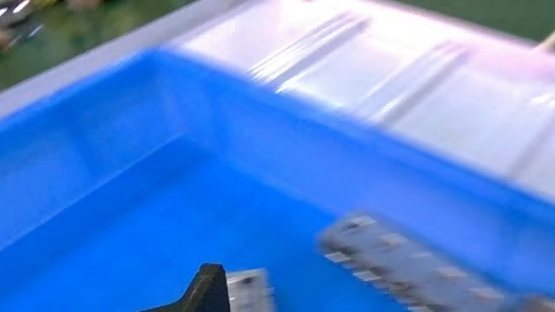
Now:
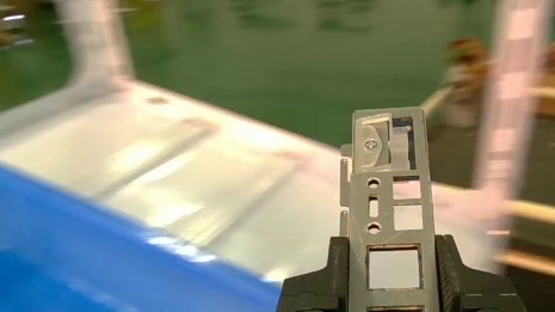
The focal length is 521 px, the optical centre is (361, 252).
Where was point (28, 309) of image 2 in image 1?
[205, 191]
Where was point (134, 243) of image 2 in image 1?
[309, 124]
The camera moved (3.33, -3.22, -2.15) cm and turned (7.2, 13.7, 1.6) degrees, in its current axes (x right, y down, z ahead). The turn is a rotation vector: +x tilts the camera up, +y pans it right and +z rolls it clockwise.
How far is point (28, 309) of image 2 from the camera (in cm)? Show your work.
Match in image 1: (205, 191)
Lens distortion: small
Corrected for the turn = (205, 191) rotated by (-7.2, -13.7, -1.6) degrees = (56, 261)
Disparity in y = 261 − 309 = -48 px
Pixels from centre = 261 − 252 = 9 px
Depth = (focal length × move down − pixels from centre × move ahead) ÷ disparity = (521 × (-3.22) − 9 × (-2.15)) ÷ (-48) = (-1677.62 − (-19.35)) ÷ (-48) = -1658.27 ÷ (-48) = 34.5 cm
